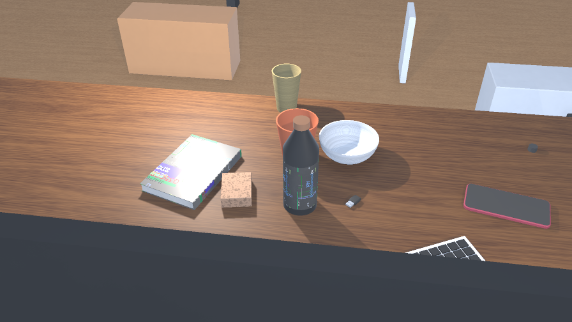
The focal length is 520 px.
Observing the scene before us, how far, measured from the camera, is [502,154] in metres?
1.15

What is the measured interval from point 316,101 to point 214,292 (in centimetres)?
104.6

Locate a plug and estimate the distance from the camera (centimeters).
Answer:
(353, 200), 102.7 centimeters

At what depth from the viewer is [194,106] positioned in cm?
131.2

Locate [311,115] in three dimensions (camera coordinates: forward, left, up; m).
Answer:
(1.117, -0.055, 0.097)

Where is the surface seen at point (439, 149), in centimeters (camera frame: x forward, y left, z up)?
(116.7, -34.7, 2.5)

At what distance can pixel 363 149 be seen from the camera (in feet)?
3.80

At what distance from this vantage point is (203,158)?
1.11m

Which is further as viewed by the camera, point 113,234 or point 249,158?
point 249,158

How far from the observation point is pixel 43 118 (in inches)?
50.09

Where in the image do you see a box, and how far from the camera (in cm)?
(236, 190), 102.9 cm

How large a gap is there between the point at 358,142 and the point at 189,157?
379mm

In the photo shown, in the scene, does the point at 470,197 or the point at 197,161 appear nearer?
the point at 470,197

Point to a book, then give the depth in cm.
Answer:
(191, 171), 108.0 cm

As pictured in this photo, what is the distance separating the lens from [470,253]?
90.7 centimetres

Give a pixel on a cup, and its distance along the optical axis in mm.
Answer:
(286, 85), 1224 mm

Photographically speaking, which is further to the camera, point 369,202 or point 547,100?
point 547,100

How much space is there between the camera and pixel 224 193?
1.02 meters

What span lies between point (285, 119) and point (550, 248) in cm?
57.6

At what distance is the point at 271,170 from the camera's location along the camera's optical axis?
3.650 ft

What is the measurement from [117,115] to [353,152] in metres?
0.59
